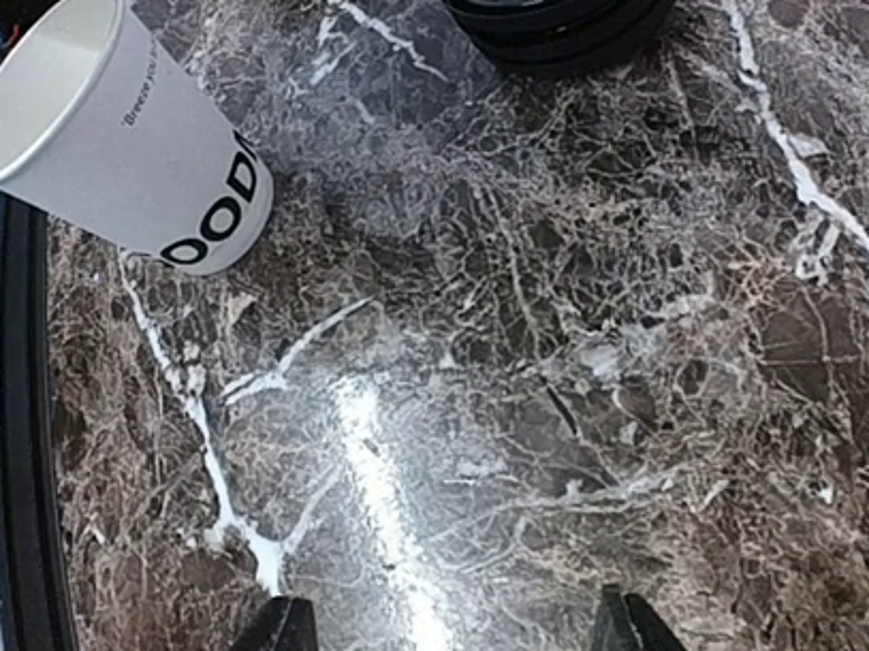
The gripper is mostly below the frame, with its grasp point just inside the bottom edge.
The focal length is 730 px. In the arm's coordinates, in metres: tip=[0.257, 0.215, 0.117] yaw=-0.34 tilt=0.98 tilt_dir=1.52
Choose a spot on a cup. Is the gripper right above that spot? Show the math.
Cup: pixel (90, 124)
Going straight down, the gripper lands at: (607, 616)
Error right in the picture ≈ -0.131 m
Error up in the picture ≈ 0.139 m
Picture right, in the arm's axes = (cos(yaw), sin(yaw)) = (cos(-0.34), sin(-0.34)) = (0.943, -0.333)
Picture up, in the arm's axes = (-sin(yaw), cos(yaw)) = (0.333, 0.943)
Move = error right · picture right + error up · picture up = -0.131 · (0.943, -0.333) + 0.139 · (0.333, 0.943) = (-0.077, 0.175) m
Target = tip + move = (0.257, 0.215) + (-0.077, 0.175) = (0.180, 0.390) m
Length of the move = √((-0.077)² + 0.175²) = 0.191 m
Lined up (within 0.02 m)? 0.191 ≥ 0.02, so no
